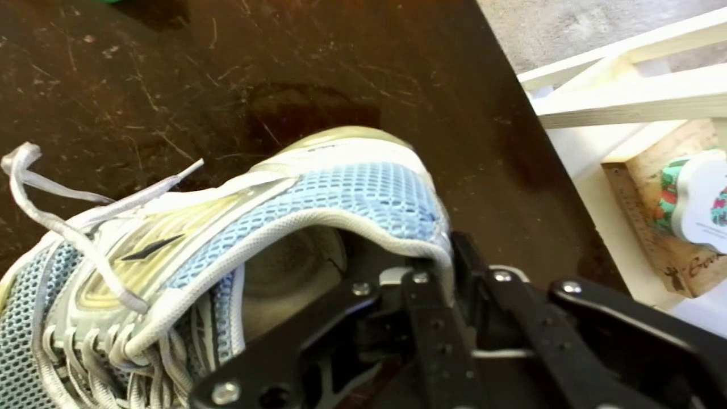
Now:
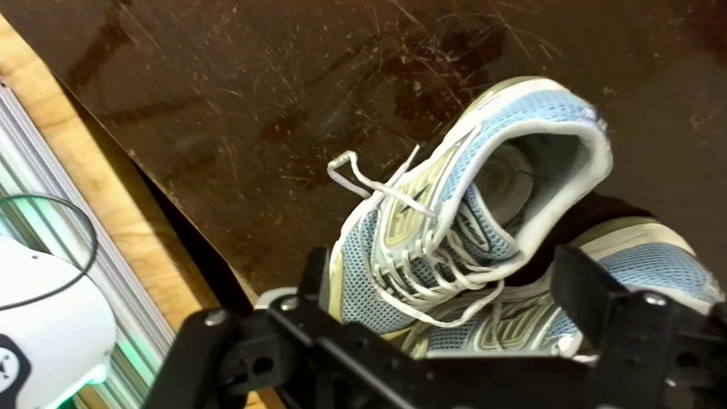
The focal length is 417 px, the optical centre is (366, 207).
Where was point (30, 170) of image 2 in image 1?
out of view
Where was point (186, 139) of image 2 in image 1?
out of view
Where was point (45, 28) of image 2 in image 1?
out of view
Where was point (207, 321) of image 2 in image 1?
on the gripper
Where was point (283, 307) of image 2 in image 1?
on the gripper
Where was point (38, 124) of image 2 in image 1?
out of view
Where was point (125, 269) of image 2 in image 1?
out of view
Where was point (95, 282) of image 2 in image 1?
out of view
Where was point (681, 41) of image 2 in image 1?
[479, 206]
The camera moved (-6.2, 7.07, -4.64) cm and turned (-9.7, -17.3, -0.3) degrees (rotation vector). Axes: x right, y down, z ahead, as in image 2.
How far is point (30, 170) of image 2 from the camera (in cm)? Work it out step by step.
Same point in image 1: out of view, so can't triangulate
Estimated depth: about 40.7 cm
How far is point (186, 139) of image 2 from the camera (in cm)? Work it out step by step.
Same point in image 1: out of view, so can't triangulate
Estimated depth: about 37.4 cm
